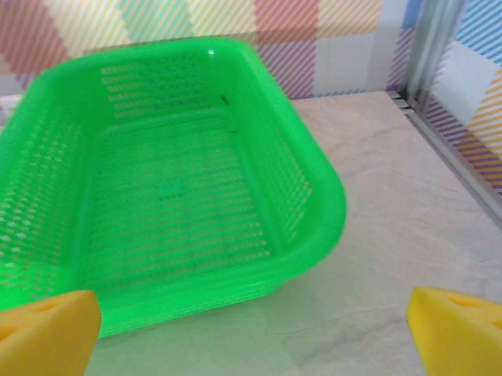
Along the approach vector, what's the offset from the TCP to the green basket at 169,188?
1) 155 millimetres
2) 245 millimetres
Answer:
2) 245 millimetres
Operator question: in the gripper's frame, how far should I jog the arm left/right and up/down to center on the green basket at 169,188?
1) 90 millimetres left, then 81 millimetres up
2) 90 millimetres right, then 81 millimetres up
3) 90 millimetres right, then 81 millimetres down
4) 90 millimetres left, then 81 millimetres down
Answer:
4) 90 millimetres left, then 81 millimetres down
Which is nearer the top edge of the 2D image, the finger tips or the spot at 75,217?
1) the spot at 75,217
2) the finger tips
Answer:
1) the spot at 75,217
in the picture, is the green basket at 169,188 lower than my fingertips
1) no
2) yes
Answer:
1) no
